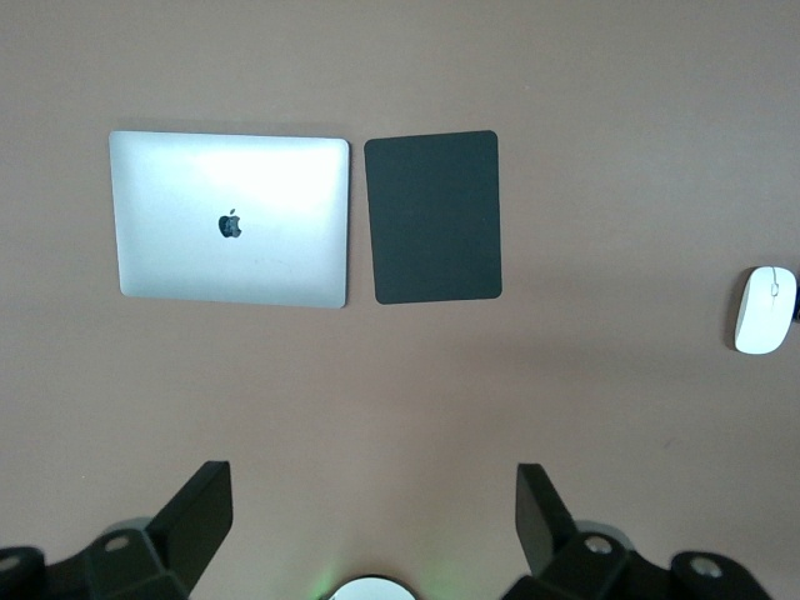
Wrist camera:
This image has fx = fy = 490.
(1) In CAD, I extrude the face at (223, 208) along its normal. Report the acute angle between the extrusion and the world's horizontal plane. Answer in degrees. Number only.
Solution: 89
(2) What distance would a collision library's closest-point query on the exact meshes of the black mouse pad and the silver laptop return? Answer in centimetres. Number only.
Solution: 2.1
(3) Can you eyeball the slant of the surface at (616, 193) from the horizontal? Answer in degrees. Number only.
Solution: 0
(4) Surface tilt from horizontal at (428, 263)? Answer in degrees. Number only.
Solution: 0
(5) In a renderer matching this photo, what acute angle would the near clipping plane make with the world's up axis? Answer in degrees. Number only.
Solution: 79
